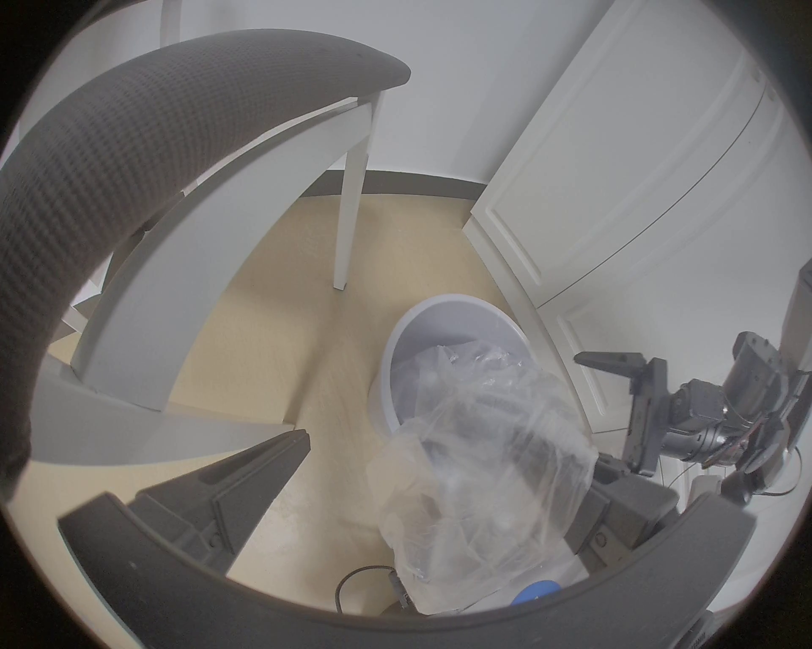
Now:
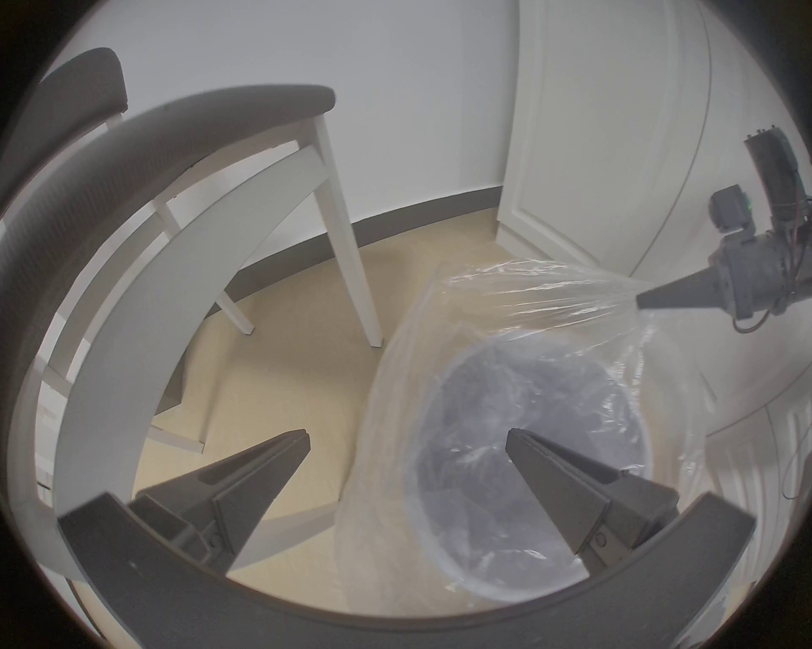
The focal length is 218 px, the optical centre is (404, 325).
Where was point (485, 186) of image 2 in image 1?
[471, 179]
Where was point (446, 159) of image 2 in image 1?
[447, 144]
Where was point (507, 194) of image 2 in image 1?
[487, 195]
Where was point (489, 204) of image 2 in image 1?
[468, 196]
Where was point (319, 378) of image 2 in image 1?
[279, 307]
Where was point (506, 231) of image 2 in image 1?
[474, 224]
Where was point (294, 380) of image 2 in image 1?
[253, 304]
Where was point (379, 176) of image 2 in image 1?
[384, 136]
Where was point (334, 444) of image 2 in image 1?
[286, 369]
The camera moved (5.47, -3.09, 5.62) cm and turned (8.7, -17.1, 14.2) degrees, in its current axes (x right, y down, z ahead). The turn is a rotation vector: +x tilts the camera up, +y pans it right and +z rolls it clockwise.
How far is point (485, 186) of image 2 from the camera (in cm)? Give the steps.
Match in image 1: (471, 179)
Lens distortion: too large to triangulate
Depth by eye: about 73.6 cm
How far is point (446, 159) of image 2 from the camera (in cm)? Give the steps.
Match in image 1: (447, 144)
Lens distortion: too large to triangulate
Depth by eye: about 59.7 cm
